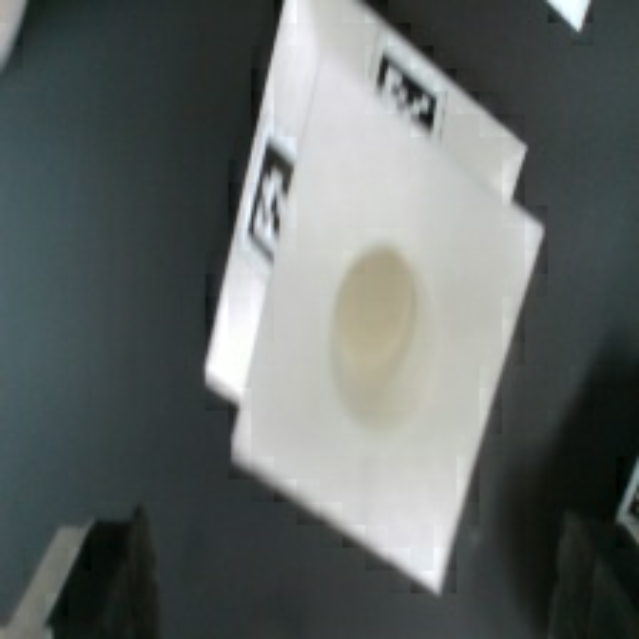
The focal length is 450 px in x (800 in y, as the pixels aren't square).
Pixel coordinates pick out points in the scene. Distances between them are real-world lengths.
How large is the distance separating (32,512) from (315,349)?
0.14 m

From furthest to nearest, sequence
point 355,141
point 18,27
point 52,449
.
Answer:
point 52,449 > point 18,27 > point 355,141

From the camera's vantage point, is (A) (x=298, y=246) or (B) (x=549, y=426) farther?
(B) (x=549, y=426)

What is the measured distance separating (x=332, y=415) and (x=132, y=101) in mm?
101

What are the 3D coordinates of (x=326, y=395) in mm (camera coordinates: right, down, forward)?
(1, 11, 108)

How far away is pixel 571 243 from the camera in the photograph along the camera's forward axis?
169mm

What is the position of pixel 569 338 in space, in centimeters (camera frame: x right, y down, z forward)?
(9.4, 0.5, 17.4)

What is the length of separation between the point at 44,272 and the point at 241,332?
0.238 ft

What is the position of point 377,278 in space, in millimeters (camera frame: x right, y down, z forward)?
(15, -6, 128)

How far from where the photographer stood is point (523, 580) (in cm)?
18.7

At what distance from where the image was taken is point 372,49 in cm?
14.5

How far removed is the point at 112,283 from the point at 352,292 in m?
0.09

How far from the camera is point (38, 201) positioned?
0.16 metres

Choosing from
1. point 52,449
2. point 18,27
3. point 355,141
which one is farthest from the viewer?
point 52,449

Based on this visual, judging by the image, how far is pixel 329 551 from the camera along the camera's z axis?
183 mm

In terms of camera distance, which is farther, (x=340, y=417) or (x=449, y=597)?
(x=449, y=597)

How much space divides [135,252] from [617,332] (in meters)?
0.18

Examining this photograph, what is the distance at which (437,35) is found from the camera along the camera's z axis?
0.519ft

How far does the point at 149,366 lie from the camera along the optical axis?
170mm

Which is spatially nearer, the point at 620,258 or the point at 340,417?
the point at 340,417

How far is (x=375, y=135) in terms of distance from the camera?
0.332ft

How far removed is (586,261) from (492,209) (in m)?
0.09

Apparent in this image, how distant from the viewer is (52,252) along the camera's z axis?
16.4cm
